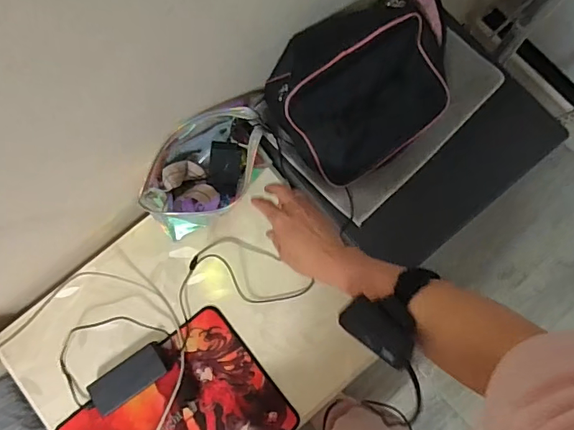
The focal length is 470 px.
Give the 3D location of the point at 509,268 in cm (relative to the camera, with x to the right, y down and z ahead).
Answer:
(60.4, 14.5, 128.0)

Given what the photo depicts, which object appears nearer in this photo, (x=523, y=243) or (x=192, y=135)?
(x=192, y=135)

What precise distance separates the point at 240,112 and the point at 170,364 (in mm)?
404

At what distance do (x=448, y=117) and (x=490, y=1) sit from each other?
2.295 feet

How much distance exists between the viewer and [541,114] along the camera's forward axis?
76.2 centimetres

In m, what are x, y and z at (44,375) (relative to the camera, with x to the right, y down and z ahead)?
(-0.383, 0.254, 0.743)

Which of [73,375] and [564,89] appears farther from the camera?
[564,89]

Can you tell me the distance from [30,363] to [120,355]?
14.9 centimetres

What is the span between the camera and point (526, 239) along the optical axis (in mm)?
1264

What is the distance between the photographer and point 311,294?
0.756 meters

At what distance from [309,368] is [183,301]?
0.228 metres

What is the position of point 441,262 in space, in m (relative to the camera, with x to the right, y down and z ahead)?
(0.431, 0.133, 1.314)

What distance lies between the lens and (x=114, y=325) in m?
0.761

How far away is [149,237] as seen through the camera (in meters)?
0.778

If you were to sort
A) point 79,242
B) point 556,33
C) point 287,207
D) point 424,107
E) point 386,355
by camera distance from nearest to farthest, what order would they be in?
point 386,355, point 287,207, point 424,107, point 79,242, point 556,33

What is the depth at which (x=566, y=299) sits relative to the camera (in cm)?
121.6

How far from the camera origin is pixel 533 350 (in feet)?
1.034

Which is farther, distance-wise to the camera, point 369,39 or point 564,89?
point 564,89

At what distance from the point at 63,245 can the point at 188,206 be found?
0.238 meters

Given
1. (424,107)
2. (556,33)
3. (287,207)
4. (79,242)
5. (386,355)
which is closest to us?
(386,355)

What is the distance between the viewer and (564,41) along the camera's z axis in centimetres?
118.7

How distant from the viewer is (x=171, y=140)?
695 mm

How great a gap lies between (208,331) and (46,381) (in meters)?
0.265
